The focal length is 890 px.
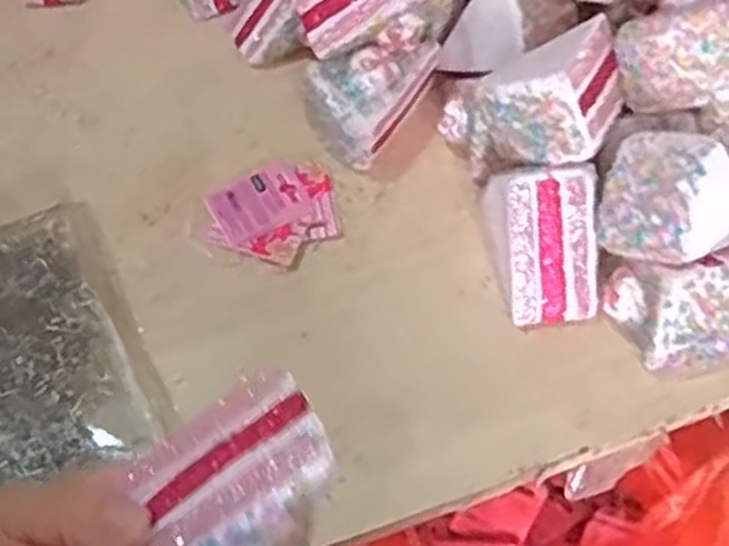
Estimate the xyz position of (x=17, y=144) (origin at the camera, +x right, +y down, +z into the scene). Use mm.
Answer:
(-251, -93, 618)

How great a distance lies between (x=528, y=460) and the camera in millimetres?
516

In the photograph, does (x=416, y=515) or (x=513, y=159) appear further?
(x=513, y=159)

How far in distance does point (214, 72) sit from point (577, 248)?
293 millimetres

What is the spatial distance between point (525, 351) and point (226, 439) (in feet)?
0.96

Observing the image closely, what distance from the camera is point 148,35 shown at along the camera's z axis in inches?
26.65

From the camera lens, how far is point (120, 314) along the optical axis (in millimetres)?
547

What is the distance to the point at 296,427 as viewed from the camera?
286mm

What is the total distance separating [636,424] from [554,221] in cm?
12.2

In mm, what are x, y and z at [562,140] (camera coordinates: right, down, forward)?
(109, -75, 522)

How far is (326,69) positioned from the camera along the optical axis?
58.9cm

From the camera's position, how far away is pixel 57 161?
60.8 centimetres

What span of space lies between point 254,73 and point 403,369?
256 millimetres

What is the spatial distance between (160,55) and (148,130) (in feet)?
0.24

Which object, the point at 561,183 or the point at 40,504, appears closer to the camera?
the point at 40,504

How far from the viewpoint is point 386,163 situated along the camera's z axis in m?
0.62

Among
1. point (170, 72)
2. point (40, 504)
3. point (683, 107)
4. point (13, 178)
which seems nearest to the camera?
point (40, 504)

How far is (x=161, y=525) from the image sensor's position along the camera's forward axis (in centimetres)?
28.8

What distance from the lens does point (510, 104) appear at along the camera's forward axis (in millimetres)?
532

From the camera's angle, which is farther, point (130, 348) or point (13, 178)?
point (13, 178)

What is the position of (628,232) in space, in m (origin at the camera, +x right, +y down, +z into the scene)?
(0.144, -0.023, 0.524)

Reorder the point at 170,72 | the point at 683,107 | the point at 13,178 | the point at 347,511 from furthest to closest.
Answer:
the point at 170,72, the point at 13,178, the point at 683,107, the point at 347,511

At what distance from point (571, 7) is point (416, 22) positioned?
0.327 feet
